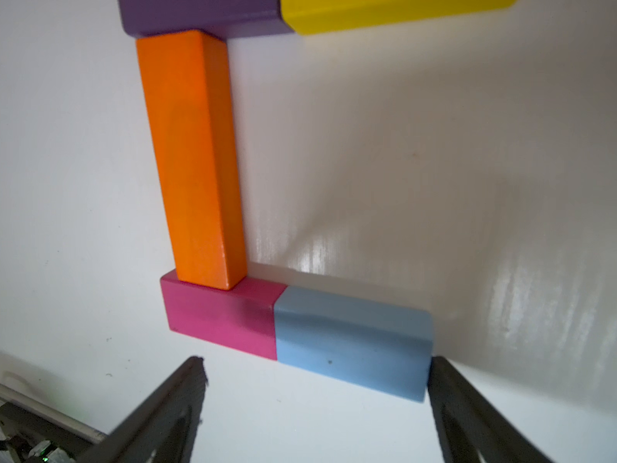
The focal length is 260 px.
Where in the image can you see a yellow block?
(380, 14)

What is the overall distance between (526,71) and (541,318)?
0.075 metres

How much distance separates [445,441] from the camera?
87 millimetres

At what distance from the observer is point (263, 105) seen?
0.097 m

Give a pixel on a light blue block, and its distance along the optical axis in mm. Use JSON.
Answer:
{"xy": [352, 341], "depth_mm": 98}

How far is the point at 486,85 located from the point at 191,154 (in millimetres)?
100

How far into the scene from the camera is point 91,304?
0.547 feet

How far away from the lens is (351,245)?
103 millimetres

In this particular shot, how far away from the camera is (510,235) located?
0.084 meters

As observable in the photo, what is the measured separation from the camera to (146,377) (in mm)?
170

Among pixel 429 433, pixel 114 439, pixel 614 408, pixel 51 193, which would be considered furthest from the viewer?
pixel 51 193

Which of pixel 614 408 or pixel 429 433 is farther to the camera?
pixel 429 433

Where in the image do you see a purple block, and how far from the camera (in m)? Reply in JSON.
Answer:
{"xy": [199, 15], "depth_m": 0.081}

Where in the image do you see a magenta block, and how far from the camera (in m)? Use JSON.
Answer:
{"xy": [219, 313], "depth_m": 0.117}

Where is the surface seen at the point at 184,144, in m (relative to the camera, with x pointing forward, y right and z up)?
(0.097, -0.046, 0.031)

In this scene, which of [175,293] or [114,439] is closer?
[114,439]

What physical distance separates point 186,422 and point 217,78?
4.33 inches

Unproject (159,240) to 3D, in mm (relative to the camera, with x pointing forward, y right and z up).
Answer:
(133, -76, -4)

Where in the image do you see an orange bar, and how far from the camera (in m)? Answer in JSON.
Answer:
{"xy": [191, 160], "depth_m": 0.099}

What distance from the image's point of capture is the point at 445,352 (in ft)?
0.337

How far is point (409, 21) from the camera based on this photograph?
76mm

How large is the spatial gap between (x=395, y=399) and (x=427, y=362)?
0.037m
